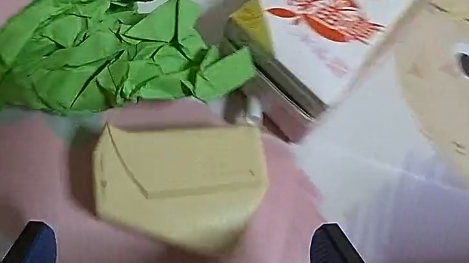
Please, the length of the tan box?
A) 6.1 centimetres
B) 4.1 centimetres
A
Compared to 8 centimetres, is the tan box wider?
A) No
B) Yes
A
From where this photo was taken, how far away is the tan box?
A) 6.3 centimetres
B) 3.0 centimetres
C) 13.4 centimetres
C
